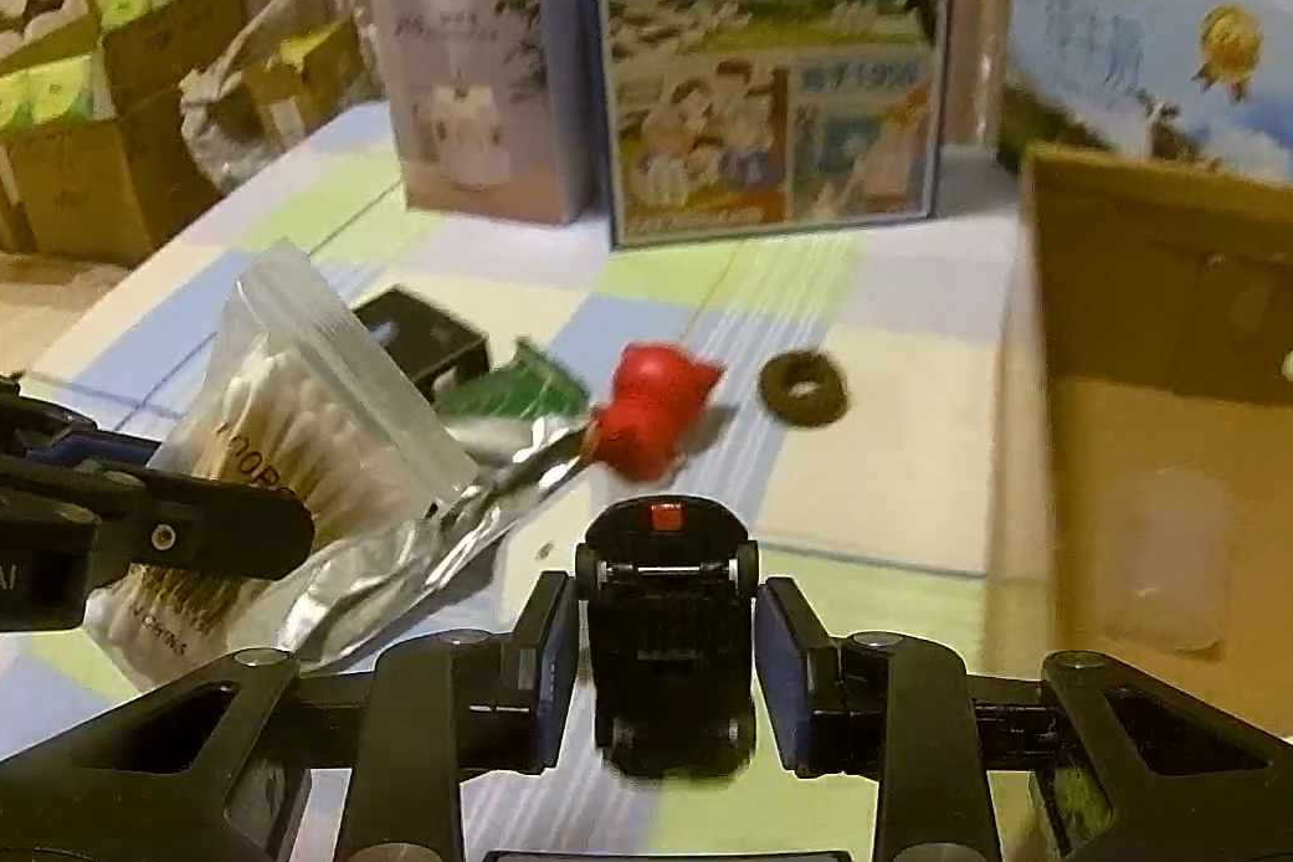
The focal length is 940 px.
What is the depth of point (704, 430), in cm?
45.0
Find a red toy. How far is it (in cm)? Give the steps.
Pixel: (665, 388)
Endpoints: (611, 391), (690, 431)
Apparent size = sqrt((690 - 611)^2 + (431 - 391)^2) = 89 px
True size ≈ 4.0 cm
Distance from the camera = focal length * true size / apparent size = 940 * 4.0 / 89 = 42.2 cm
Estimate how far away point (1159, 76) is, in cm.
50.6
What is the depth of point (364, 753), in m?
0.07
